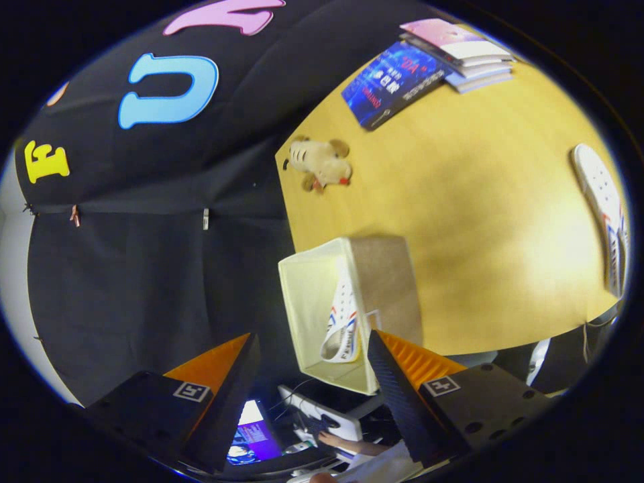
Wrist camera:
The camera sees the tabletop seen at (483, 221) at a depth of 28.1 cm.
The camera sees the storage box seen at (308, 294) at a depth of 43.8 cm.
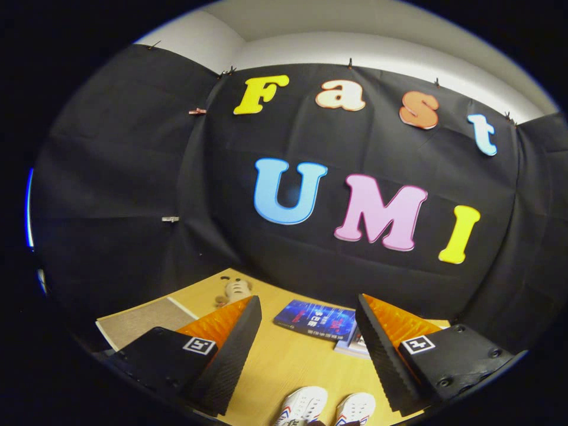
The camera sees the wooden table seen at (290, 361) at a depth of 38.3 cm.
The camera sees pixel (417, 196) at a depth of 64.8 cm.
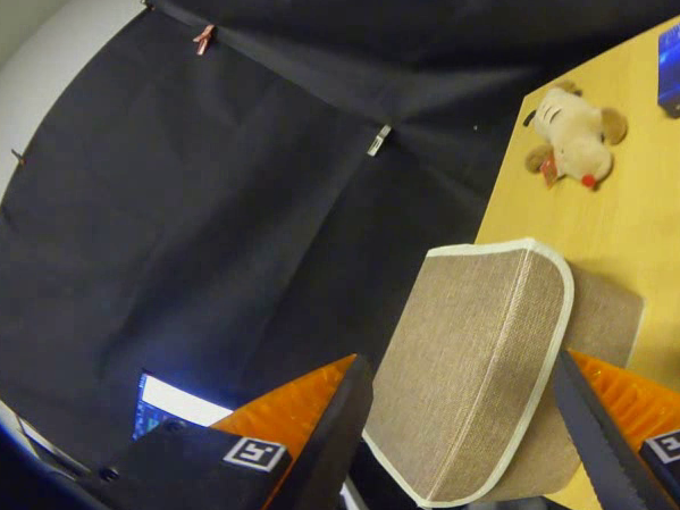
The camera sees the box seen at (609, 317) at a depth of 26.0 cm.
The camera sees the small tan plush dog seen at (574, 135) at a depth of 40.7 cm.
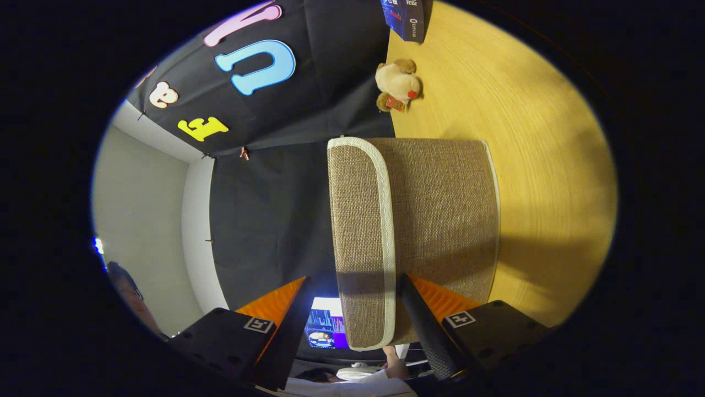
The camera sees pixel (284, 124) at a depth of 94.0 cm.
The camera sees pixel (458, 253) at a depth of 14.2 cm.
